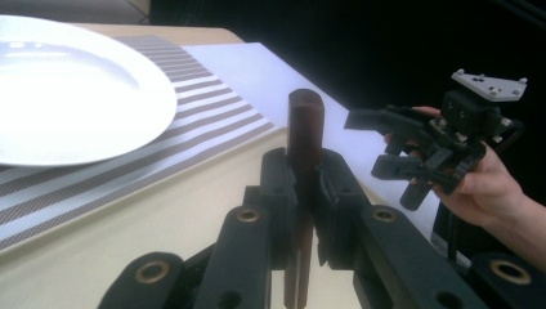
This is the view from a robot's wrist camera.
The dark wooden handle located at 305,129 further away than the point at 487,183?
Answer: No
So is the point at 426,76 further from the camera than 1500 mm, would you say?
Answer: No
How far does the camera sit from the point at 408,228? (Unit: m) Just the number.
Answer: 0.065
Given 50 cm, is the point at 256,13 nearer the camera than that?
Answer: No
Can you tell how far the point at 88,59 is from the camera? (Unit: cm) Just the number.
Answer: 31.7
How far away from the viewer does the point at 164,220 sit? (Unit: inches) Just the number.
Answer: 9.4
